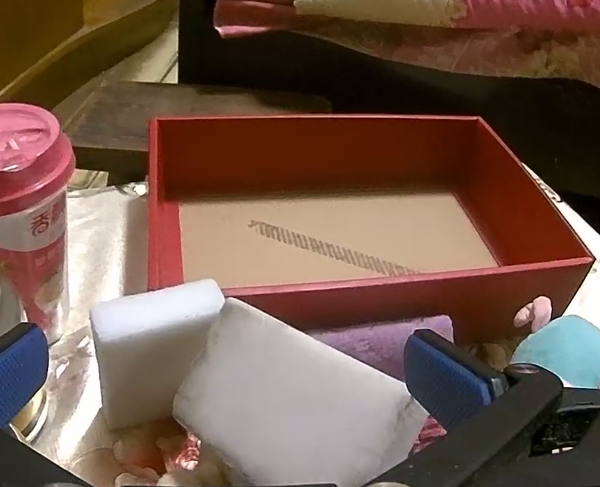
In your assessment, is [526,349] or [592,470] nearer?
[592,470]

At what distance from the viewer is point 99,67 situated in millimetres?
1106

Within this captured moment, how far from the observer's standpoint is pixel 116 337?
221 mm

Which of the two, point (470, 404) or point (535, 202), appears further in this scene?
point (535, 202)

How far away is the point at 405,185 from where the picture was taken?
48.9cm

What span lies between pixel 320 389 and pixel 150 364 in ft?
0.286

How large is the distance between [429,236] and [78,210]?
282 millimetres

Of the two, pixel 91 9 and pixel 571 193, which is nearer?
pixel 571 193

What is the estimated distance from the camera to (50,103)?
38.07 inches

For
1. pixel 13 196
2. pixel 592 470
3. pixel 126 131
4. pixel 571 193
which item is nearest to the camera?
pixel 592 470

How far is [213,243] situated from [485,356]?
0.695 ft

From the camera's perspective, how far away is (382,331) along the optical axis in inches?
12.03

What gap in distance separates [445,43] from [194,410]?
0.504m

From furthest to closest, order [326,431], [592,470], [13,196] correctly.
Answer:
[13,196] → [326,431] → [592,470]

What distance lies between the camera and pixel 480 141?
18.15 inches

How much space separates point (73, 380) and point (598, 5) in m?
0.632

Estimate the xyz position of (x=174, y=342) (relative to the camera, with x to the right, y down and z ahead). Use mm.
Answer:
(-54, 43, 233)

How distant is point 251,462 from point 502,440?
0.462 ft

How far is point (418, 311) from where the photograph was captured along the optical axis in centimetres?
32.0

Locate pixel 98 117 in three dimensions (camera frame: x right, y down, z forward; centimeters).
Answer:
(-21.2, -13.3, 54.6)

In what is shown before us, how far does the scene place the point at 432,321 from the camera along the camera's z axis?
312 mm

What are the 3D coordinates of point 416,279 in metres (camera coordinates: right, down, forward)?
(0.065, 0.020, 0.303)

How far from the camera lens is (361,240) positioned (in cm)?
43.0
